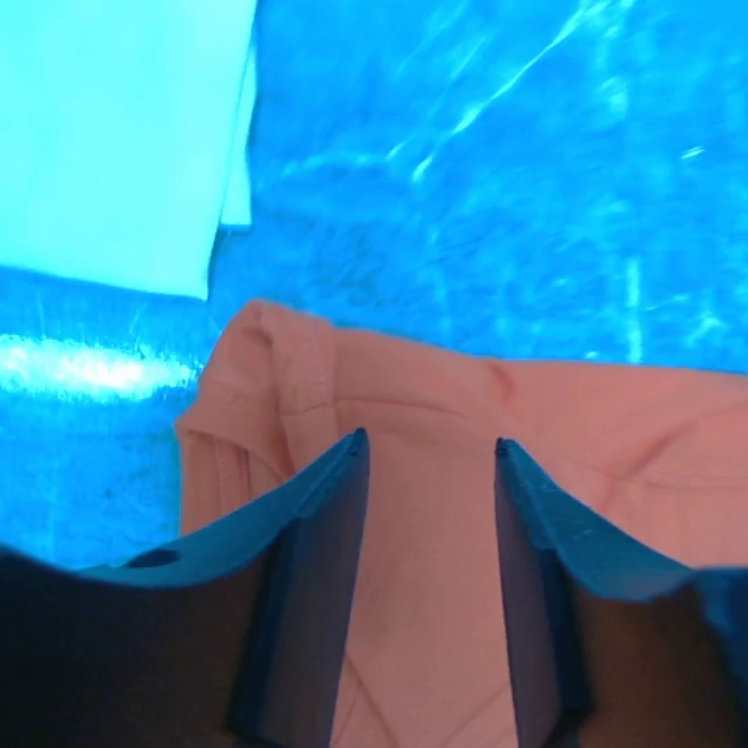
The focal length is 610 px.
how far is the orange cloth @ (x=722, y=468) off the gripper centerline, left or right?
0.174m right
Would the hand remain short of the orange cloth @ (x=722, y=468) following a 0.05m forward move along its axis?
yes
